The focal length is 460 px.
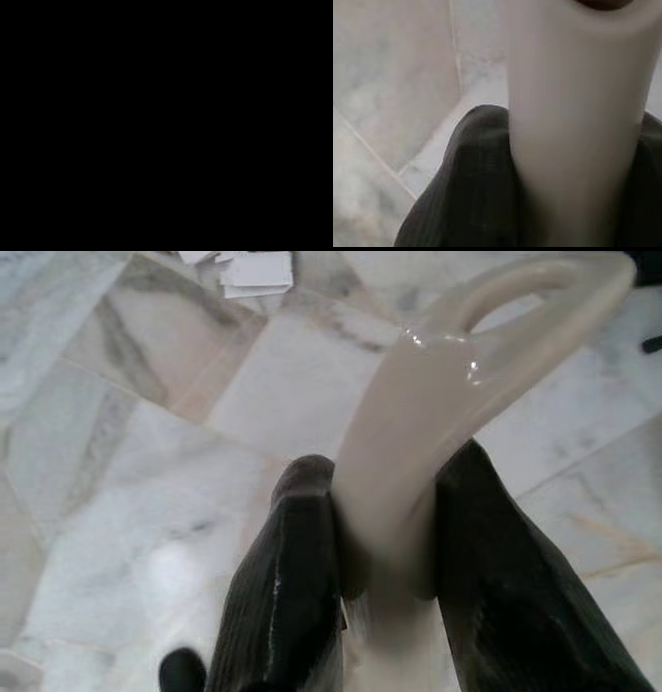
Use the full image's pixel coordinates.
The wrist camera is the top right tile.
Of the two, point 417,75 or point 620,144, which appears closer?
point 620,144

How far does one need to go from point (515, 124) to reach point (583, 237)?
25 mm

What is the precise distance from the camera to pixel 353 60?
2.287 feet

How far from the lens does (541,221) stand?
7.6 centimetres

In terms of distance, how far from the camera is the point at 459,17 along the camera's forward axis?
2.312 feet

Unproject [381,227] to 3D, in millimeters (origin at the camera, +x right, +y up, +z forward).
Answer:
(-164, -148, 669)

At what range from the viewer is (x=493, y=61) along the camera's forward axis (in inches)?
27.41

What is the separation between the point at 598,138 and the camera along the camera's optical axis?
0.064 meters

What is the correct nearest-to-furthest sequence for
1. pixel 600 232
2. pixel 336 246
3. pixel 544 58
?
1. pixel 544 58
2. pixel 600 232
3. pixel 336 246

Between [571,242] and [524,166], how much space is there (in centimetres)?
1.9

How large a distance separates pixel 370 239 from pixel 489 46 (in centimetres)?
33.0

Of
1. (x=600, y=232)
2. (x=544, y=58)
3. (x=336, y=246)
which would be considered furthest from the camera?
(x=336, y=246)

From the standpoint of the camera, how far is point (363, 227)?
670 mm

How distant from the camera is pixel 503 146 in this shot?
7.3cm

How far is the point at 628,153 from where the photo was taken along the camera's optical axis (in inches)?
2.74

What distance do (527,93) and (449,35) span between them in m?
0.657

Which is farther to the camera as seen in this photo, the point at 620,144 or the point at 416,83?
the point at 416,83

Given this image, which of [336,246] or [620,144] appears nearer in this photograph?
[620,144]

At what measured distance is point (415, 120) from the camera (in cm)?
68.6

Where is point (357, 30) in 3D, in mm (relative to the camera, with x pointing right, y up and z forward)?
(-213, 142, 702)

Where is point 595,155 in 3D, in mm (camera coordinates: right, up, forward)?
(14, -5, 66)

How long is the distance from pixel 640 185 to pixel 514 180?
2.0cm

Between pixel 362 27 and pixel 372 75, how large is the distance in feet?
0.255
